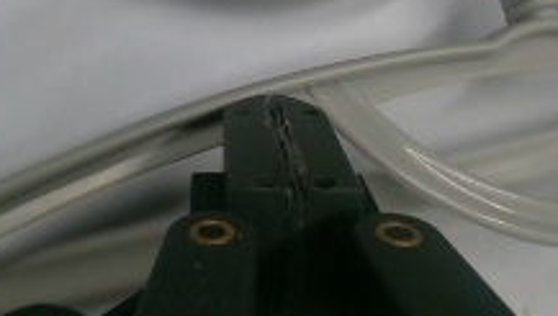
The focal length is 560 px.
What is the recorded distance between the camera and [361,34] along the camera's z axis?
15.4 centimetres

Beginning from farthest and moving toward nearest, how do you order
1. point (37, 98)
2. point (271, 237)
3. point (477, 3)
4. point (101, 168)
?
1. point (477, 3)
2. point (37, 98)
3. point (101, 168)
4. point (271, 237)

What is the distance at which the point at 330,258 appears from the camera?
0.079m

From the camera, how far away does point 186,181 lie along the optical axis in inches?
4.37

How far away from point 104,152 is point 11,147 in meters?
0.031

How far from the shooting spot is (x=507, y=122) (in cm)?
15.8

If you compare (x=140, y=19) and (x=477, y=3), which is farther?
(x=477, y=3)

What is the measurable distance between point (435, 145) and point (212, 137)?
0.068m

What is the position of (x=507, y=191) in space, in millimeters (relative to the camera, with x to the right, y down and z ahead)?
(42, 6, 110)

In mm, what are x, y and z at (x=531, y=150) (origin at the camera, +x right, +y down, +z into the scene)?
(64, -2, 150)

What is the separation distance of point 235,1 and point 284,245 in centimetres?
8.7

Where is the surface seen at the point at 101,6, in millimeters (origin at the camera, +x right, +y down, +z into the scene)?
(-45, -38, 135)

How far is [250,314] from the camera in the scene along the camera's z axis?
0.058 meters

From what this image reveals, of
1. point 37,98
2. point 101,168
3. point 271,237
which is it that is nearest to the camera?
point 271,237

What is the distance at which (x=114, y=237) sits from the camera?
0.333 ft

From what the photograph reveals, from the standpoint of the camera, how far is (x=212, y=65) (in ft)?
0.457

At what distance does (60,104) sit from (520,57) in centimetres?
11.0

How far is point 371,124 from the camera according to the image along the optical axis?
0.109m

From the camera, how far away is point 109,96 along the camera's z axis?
130 mm

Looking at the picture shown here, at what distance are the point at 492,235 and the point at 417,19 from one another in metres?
0.062

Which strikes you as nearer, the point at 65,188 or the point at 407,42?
the point at 65,188

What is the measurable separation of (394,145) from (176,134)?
0.134ft
